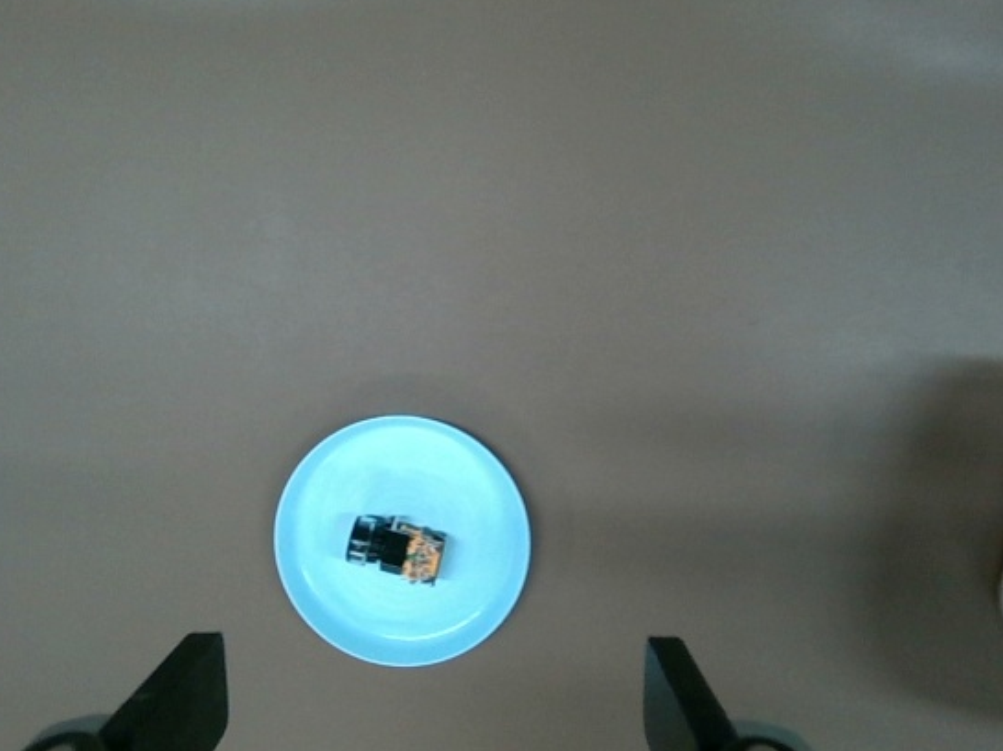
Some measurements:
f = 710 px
Operator: Edge to edge, how wide is the plate?
Robot: 0.188 m
Operator: What depth does the camera see the switch at?
Robot: 0.505 m
Operator: Straight-line distance, the plate located at (474, 491) to the switch located at (397, 551)?
Robot: 0.071 m
